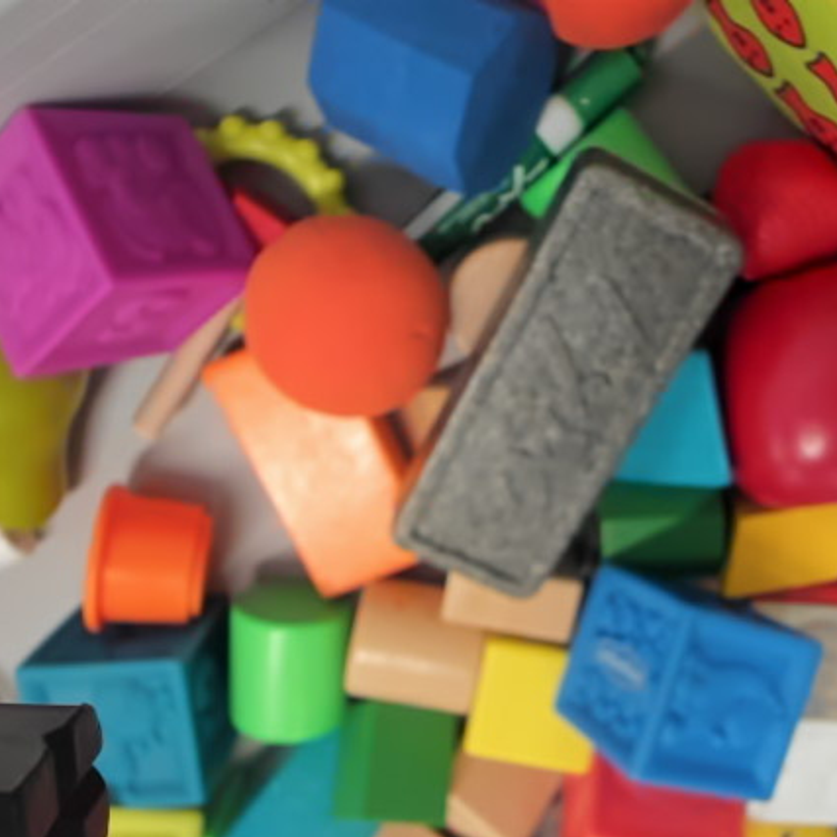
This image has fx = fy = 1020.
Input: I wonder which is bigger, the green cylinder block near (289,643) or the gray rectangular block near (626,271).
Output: gray rectangular block
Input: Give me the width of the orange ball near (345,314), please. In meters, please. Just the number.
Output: 0.055
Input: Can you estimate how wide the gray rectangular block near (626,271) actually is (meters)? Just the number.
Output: 0.048
